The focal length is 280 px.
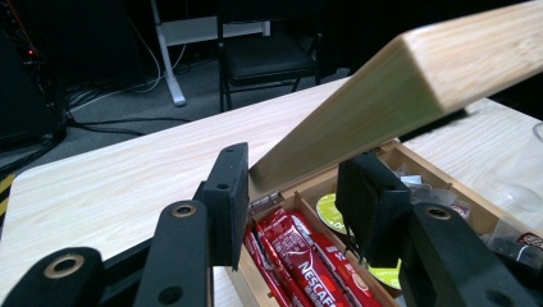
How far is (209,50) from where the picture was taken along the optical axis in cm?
235.7

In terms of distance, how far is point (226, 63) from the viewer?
120.9cm

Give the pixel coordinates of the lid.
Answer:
(384,96)

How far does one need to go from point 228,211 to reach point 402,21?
5.161ft

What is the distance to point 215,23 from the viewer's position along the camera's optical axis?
6.666 ft

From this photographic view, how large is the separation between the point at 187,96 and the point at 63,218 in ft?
5.236

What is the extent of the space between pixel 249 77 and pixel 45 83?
1.283m

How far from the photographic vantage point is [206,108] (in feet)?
5.650

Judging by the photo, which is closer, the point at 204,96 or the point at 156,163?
the point at 156,163

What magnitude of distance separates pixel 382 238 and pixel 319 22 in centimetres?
125.9

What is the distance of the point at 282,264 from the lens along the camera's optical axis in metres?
0.213

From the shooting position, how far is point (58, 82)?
1.706 meters

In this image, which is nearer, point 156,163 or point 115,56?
point 156,163

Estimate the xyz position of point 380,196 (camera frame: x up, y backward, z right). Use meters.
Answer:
(-0.011, -0.073, 0.029)

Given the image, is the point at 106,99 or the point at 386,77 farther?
the point at 106,99

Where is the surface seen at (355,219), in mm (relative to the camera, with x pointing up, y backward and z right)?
(-21, -88, 27)

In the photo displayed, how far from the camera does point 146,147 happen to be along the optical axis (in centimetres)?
43.3

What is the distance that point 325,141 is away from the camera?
2.50 inches
